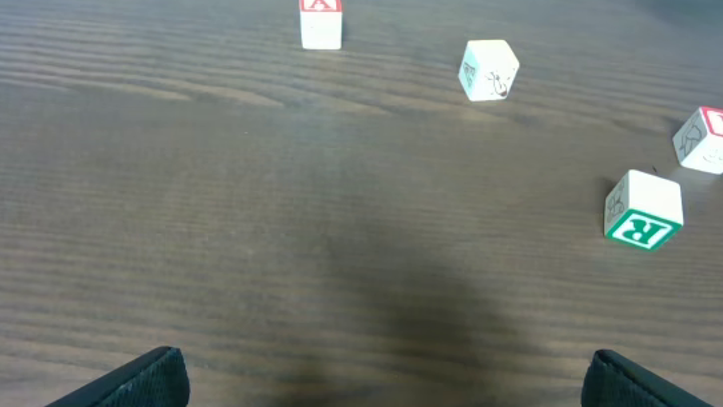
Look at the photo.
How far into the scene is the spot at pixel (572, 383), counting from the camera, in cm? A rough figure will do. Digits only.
20
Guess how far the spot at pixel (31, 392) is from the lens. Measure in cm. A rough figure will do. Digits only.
18
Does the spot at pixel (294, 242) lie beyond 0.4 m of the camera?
nope
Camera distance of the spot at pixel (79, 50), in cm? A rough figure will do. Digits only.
32
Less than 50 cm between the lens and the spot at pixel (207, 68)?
yep
